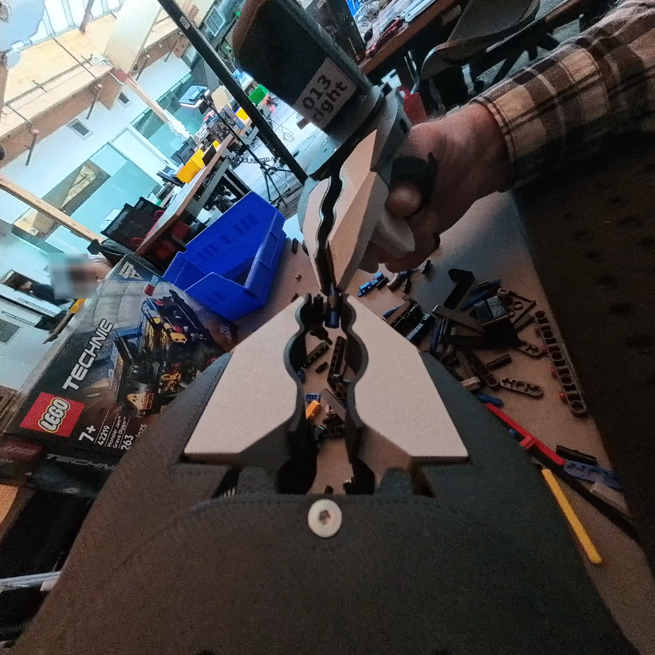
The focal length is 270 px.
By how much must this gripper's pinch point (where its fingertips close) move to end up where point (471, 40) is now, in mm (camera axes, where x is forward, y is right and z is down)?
(137, 151, -286)

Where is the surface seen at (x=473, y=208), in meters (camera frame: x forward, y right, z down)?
(0.289, 0.154, -0.125)

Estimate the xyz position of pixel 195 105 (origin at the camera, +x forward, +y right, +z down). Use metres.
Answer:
(2.435, -1.168, -1.963)

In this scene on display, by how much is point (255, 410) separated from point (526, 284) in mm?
231

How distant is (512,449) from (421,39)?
66.85 inches

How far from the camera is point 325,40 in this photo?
17.1cm

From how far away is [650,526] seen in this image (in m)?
0.12

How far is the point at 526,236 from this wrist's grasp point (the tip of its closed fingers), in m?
0.19

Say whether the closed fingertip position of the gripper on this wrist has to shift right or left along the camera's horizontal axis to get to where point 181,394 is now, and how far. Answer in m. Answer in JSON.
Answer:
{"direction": "left", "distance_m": 0.042}

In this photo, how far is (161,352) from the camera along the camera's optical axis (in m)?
0.32

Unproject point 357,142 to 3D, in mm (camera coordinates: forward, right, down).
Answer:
(177, 19, -120)

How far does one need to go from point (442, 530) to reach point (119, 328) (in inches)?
13.66

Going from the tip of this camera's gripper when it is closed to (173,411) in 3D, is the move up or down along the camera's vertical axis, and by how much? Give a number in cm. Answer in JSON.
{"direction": "down", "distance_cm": 3.8}

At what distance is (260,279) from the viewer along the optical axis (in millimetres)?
443

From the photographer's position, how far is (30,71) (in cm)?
433.5

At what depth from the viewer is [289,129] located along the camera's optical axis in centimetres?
407.6

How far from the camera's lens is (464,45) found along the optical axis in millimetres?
293

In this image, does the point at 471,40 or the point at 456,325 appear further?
the point at 471,40

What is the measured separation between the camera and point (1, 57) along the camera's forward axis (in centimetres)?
320.9

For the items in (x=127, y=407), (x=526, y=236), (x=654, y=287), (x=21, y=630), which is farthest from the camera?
(x=21, y=630)

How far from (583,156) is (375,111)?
0.17 meters

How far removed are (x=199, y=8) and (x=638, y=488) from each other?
7.02 m

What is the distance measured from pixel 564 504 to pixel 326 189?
222 millimetres

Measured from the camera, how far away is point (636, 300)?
15.1cm

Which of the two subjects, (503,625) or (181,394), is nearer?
(503,625)

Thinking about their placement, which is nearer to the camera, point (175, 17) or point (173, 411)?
point (173, 411)

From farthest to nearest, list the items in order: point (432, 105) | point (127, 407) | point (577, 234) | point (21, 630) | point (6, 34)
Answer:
point (6, 34) → point (432, 105) → point (21, 630) → point (127, 407) → point (577, 234)
